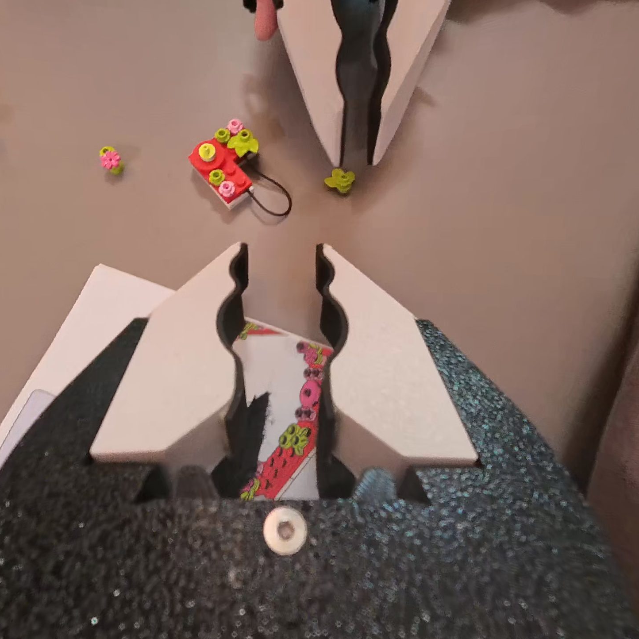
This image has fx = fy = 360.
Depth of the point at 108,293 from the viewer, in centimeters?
That's 16.1 cm.
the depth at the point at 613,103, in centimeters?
It's roughly 19.8 cm from the lens.
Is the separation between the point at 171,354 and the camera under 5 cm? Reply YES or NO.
NO
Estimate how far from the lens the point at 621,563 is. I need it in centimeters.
About 12.8 cm from the camera.
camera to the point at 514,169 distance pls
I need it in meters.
0.188 m, roughly.
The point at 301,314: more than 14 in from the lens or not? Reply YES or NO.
NO
